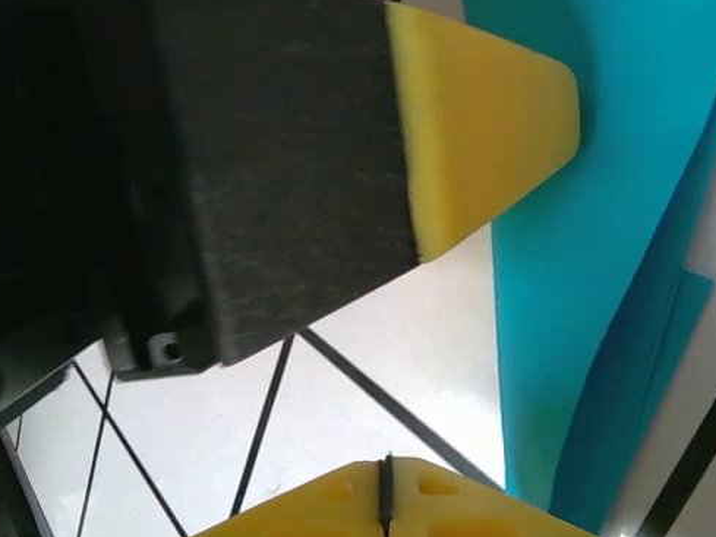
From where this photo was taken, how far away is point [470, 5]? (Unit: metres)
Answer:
Approximately 0.120 m
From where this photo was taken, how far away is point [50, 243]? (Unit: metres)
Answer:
Approximately 0.082 m
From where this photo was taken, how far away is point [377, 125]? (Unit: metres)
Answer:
Approximately 0.079 m
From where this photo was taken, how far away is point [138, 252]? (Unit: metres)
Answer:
Approximately 0.094 m
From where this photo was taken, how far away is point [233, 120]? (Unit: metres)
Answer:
Approximately 0.079 m
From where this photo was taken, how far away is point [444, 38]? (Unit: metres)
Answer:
Approximately 0.077 m
